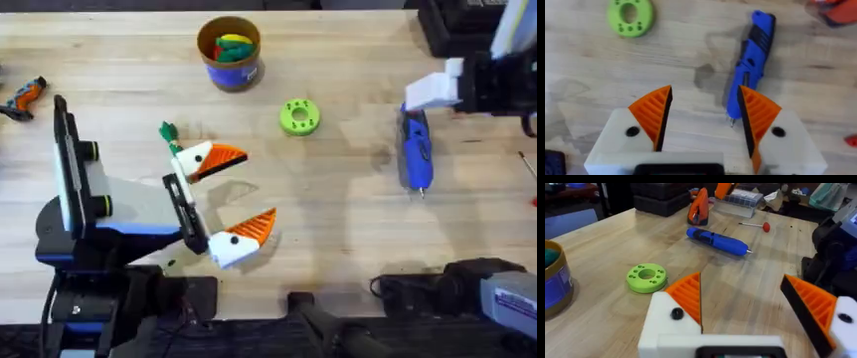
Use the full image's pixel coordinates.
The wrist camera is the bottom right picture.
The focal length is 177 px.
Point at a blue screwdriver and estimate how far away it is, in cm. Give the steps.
Location: (718, 240)
Opposite edges: (686, 232), (751, 252)
Size in pixels = √((751 - 686)² + (252 - 232)²) = 68 px
Physical size ≈ 21.9 cm
Depth = focal length · physical size / size in pixels = 177 · 21.9 / 68 = 57.0 cm
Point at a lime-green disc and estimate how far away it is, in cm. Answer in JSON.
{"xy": [646, 277], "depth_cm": 42.4}
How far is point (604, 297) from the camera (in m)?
0.36
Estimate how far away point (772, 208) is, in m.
1.37
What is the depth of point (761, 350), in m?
0.10
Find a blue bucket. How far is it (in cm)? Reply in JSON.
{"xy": [555, 288], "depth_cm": 29.5}
